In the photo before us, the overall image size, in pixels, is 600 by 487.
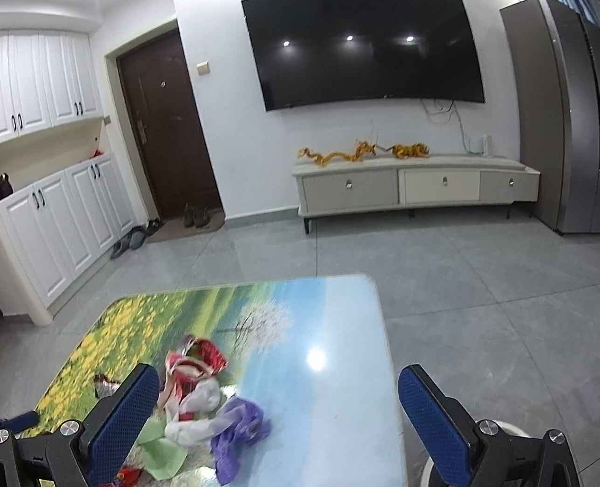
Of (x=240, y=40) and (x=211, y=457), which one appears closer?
(x=211, y=457)

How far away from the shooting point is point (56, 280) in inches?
59.40

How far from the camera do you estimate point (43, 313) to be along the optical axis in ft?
4.40

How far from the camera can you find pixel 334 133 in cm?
184.6

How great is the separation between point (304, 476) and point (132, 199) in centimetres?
297.0

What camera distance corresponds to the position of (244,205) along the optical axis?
2.15 m

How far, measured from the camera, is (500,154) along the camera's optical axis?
1.78 metres

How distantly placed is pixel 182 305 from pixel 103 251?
7.131 feet

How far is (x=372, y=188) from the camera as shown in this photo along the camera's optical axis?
173.1 centimetres

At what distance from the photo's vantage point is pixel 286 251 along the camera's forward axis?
1704mm

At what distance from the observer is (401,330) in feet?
3.20

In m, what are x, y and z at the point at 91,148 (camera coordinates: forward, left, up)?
(2.214, 2.043, 1.054)

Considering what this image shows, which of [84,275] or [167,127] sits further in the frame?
[167,127]

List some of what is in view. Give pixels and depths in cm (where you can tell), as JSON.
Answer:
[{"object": "door", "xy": [163, 129], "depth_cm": 245.8}, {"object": "steel fridge", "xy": [577, 115]}, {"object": "TV cabinet", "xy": [414, 187], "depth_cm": 171.0}, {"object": "purple wrapper", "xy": [237, 431], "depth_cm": 23.6}, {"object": "table", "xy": [330, 473], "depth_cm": 20.7}]

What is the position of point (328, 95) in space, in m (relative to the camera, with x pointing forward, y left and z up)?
(1.692, -0.200, 0.977)

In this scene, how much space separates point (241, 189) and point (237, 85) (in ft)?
2.57

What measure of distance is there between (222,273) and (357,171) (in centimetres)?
100.5
